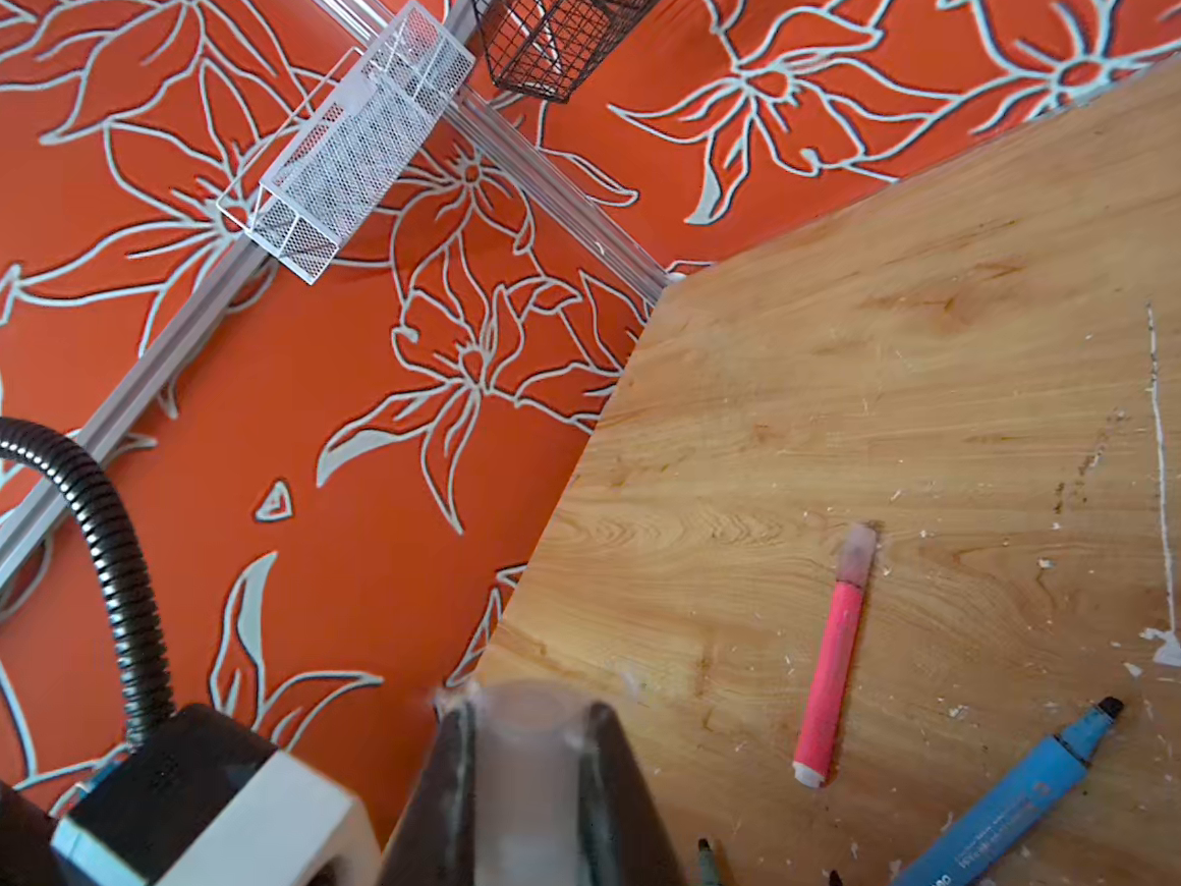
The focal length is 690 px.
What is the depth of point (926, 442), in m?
0.413
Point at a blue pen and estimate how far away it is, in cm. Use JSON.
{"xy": [1051, 770], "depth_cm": 26.0}
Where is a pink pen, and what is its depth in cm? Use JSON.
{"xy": [860, 545], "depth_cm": 39.8}
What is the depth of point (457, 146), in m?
0.861
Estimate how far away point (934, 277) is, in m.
0.493
